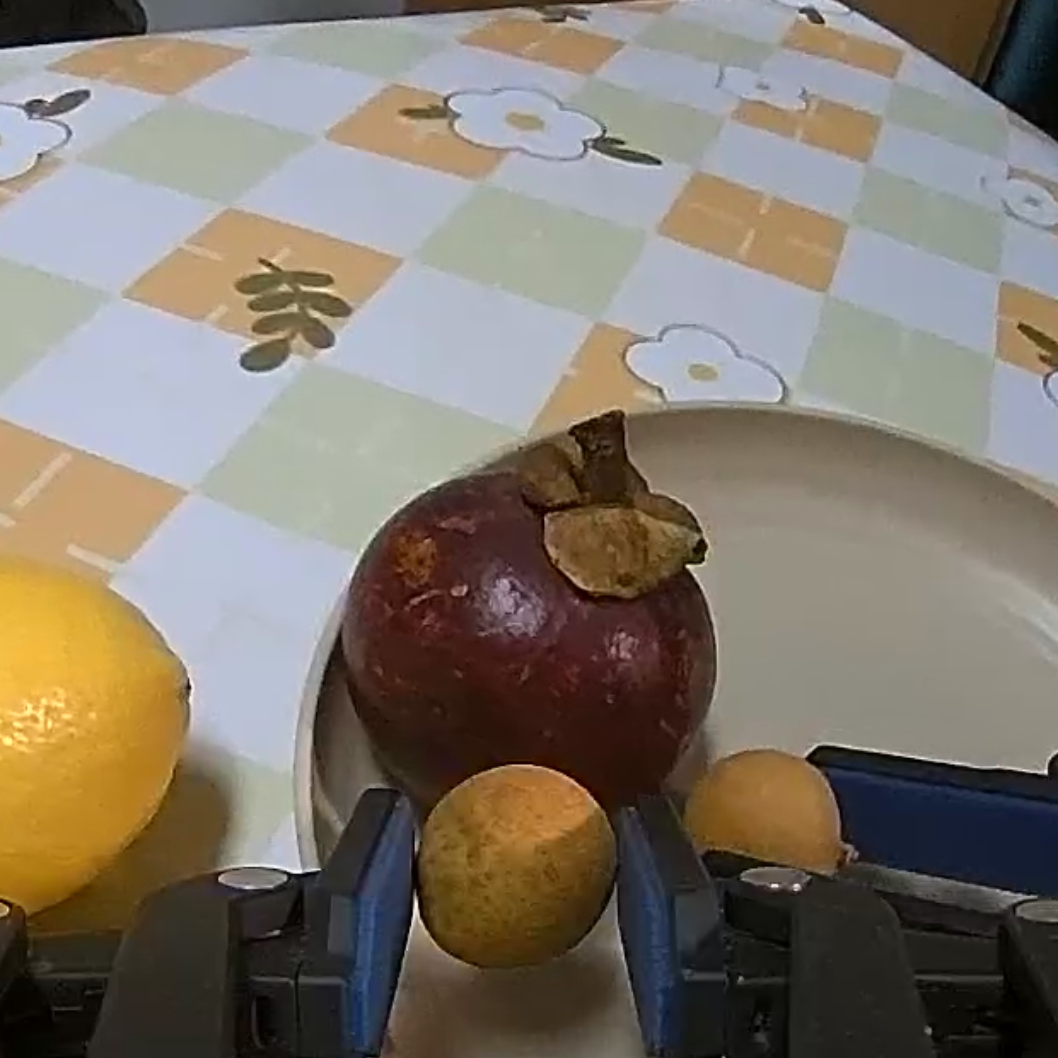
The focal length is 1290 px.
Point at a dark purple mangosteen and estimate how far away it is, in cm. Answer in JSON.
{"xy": [534, 640], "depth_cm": 17.0}
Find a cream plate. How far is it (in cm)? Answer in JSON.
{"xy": [961, 598], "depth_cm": 24.9}
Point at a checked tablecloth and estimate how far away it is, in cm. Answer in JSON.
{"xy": [193, 256], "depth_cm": 30.2}
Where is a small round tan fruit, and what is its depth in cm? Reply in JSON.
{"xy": [512, 857], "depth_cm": 13.3}
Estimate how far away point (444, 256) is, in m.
0.323
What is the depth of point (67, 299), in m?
0.281
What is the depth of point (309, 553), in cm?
23.7
